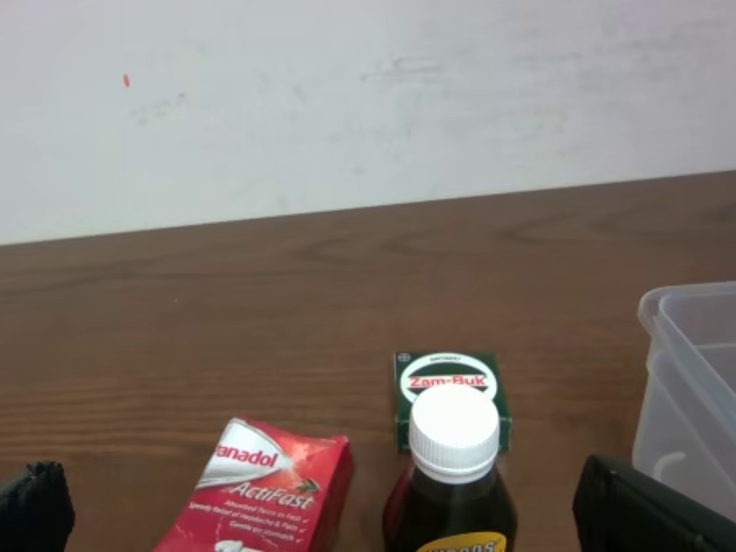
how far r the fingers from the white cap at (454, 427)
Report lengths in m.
0.096 meters, roughly.

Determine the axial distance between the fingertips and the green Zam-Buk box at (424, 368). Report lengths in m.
Close to 0.206 meters.

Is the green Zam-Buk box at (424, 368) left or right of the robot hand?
Right, no doubt.

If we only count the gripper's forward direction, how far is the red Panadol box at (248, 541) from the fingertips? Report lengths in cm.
Roughly 9.3 centimeters ahead of the tips.

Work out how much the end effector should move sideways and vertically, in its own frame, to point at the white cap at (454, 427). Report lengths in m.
You'd move 0.049 meters right and 0.045 meters down.

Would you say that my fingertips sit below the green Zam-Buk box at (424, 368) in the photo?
Yes.

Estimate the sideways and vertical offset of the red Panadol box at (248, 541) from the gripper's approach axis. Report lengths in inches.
Move 1.0 inches left and 5.0 inches down.

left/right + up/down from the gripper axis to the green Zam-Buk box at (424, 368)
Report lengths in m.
You'd move 0.071 meters right and 0.113 meters down.

